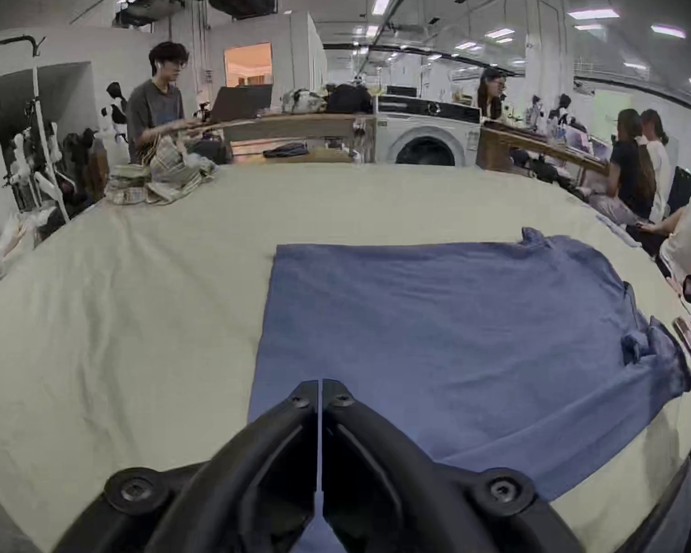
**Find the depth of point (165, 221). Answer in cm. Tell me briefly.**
The distance between the lens and point (165, 221) is 46.0 centimeters.

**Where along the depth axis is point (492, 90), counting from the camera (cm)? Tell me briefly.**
The range from the camera to point (492, 90) is 151.4 centimeters.

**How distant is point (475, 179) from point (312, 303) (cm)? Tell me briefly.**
Straight-line distance, point (312, 303) to point (475, 179): 81.1 centimeters.

